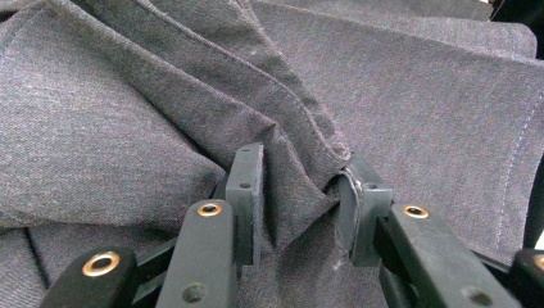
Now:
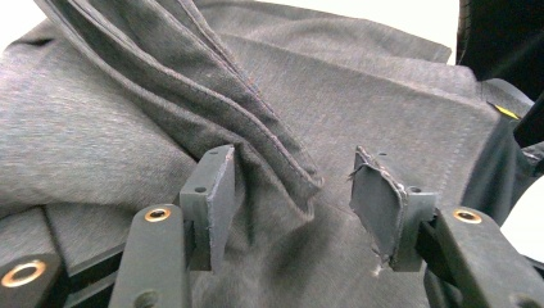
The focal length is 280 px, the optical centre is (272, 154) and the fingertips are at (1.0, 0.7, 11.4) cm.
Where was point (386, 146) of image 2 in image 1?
[435, 125]
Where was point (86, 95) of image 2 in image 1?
[73, 82]
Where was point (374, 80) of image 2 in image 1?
[419, 43]
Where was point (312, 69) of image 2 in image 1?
[340, 35]
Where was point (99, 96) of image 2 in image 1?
[90, 83]
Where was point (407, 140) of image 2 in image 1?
[461, 116]
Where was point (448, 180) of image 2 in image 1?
[515, 162]
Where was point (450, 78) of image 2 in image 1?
[505, 38]
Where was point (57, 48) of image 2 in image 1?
[23, 21]
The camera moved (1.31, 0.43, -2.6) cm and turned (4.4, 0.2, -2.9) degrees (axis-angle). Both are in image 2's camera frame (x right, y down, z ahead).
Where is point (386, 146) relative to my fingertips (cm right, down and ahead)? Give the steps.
Same point in image 1: (435, 125)
Lens distortion: small
With the camera's turn undone = (435, 125) rotated by (-4.4, -0.2, 2.9) degrees = (434, 155)
Parallax in x = 434 - 386 = 48 px
Pixels from centre = 434 - 272 = 162 px
Depth = (focal length * move right - pixels from centre * move ahead) / parallax = (280 * 1.31 - 162 * (-2.6)) / 48 = (366.8 - (-421.2)) / 48 = 788 / 48 = 16.4 cm
Right of the camera = (x - centre x) * depth / focal length = (386 - 272) * 16.4 / 280 = 6.7 cm
Down from the camera = (y - centre y) * depth / focal length = (146 - 154) * 16.4 / 280 = -0.5 cm
From the fingertips = (right, down, depth) - fingertips = (6.7, -0.5, 16.4) - (1.0, 0.7, 11.4) = (5.7, -1.2, 5.0) cm
Between the fingers? no
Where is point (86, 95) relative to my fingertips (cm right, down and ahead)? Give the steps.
Same point in image 1: (73, 82)
Lens distortion: small
With the camera's turn undone = (73, 82) rotated by (-4.4, -0.2, 2.9) degrees = (78, 95)
Parallax in x = 78 - 86 = -8 px, too small to triangulate
Depth by eye ~ 10.0 cm
Right of the camera = (x - centre x) * depth / focal length = (86 - 272) * 10.0 / 280 = -6.6 cm
Down from the camera = (y - centre y) * depth / focal length = (95 - 154) * 10.0 / 280 = -2.1 cm
From the fingertips = (right, down, depth) - fingertips = (-6.6, -2.1, 10.0) - (1.0, 0.7, 11.4) = (-7.6, -2.8, -1.4) cm
Between the fingers? no
